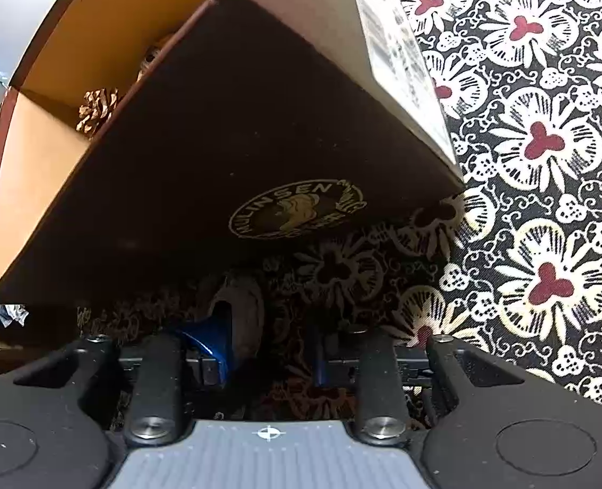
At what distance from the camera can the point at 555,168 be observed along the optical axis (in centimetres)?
11.8

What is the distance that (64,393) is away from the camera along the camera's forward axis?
60mm

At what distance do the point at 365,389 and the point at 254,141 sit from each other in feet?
0.18

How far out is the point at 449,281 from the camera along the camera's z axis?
0.14 metres

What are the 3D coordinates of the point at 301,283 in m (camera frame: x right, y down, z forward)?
(0.000, 0.017, 0.177)

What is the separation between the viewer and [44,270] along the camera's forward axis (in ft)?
0.43

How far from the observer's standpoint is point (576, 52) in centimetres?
11.3

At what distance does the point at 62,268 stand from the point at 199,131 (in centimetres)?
9.8

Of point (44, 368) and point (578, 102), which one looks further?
point (578, 102)

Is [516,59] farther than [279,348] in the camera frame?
No

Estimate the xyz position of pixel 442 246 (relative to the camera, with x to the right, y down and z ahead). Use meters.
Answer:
(0.053, 0.001, 0.141)

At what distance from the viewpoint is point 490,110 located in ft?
0.44

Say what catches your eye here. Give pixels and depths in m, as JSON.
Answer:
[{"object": "patterned tablecloth", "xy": [589, 134], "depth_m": 0.110}]

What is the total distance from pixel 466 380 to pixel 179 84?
0.08 metres

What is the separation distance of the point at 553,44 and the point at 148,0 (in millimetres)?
265

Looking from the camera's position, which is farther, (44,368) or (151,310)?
(151,310)

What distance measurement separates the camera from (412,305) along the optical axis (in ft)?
0.47

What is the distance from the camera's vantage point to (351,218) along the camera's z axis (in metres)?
0.14
